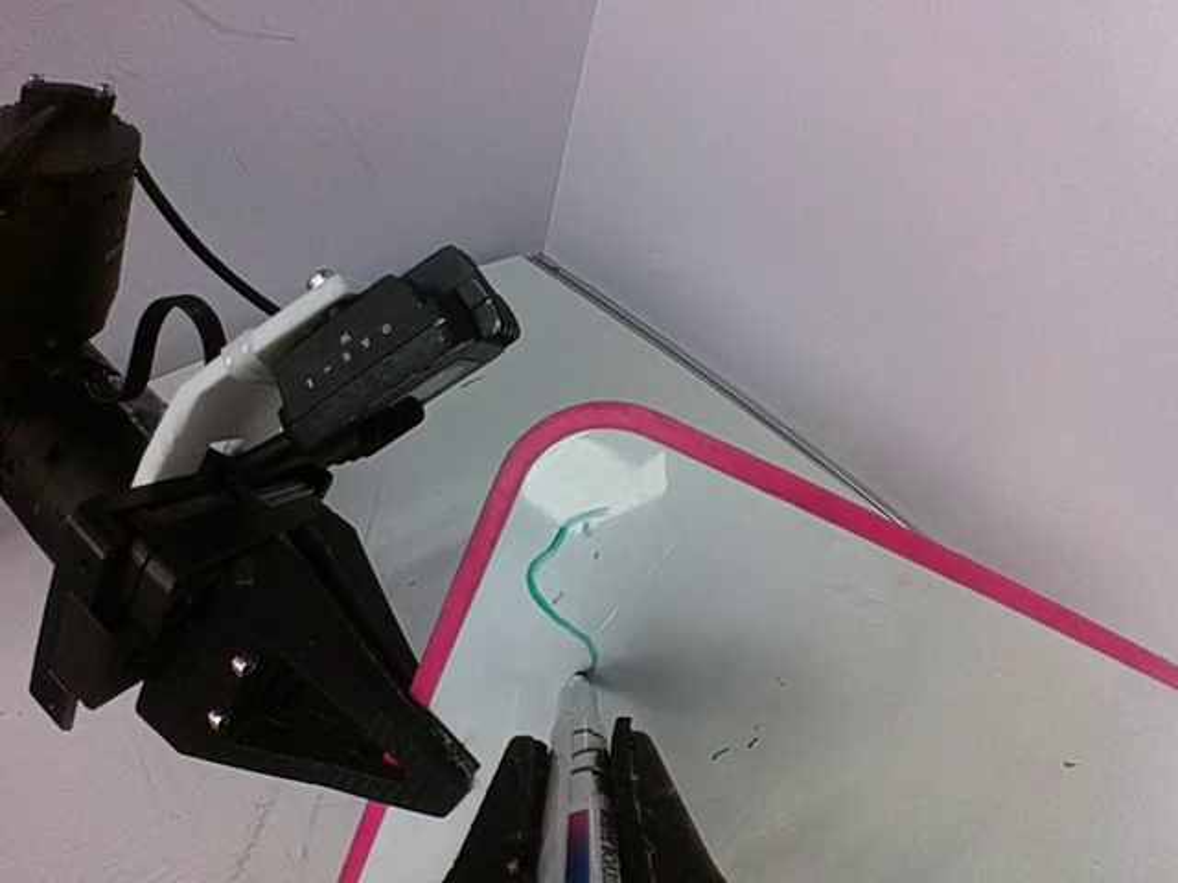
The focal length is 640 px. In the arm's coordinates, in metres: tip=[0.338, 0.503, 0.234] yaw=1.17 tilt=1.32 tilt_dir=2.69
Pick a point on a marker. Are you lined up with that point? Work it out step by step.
Marker: pixel (578, 847)
Going straight down, the gripper lands at: (590, 759)
Gap right in the image ≈ -0.007 m
Gap up in the image ≈ -0.020 m
Image right, in the arm's axes = (cos(yaw), sin(yaw)) = (cos(1.17), sin(1.17)) = (0.390, 0.921)
Image up, in the arm's axes = (-sin(yaw), cos(yaw)) = (-0.921, 0.390)
Move = gap right × image right + gap up × image up = -0.007 × (0.390, 0.921) + (-0.020) × (-0.921, 0.390) = (0.016, -0.014) m
Target = tip + move = (0.338, 0.503) + (0.016, -0.014) = (0.354, 0.489) m
Length of the move = √(0.016² + (-0.014)²) = 0.021 m
Lined up (within 0.02 m)? 0.021 ≥ 0.02, so no
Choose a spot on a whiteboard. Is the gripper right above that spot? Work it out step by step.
Whiteboard: pixel (869, 709)
Going straight down, the gripper lands at: (590, 759)
Gap right in the image ≈ 0.070 m
Gap up in the image ≈ 0.018 m
Image right, in the arm's axes = (cos(yaw), sin(yaw)) = (cos(1.17), sin(1.17)) = (0.390, 0.921)
Image up, in the arm's axes = (-sin(yaw), cos(yaw)) = (-0.921, 0.390)
Move = gap right × image right + gap up × image up = 0.070 × (0.390, 0.921) + 0.018 × (-0.921, 0.390) = (0.011, 0.071) m
Target = tip + move = (0.338, 0.503) + (0.011, 0.071) = (0.349, 0.574) m
Length of the move = √(0.011² + 0.071²) = 0.072 m
Lined up (within 0.02 m)? 0.072 ≥ 0.02, so no
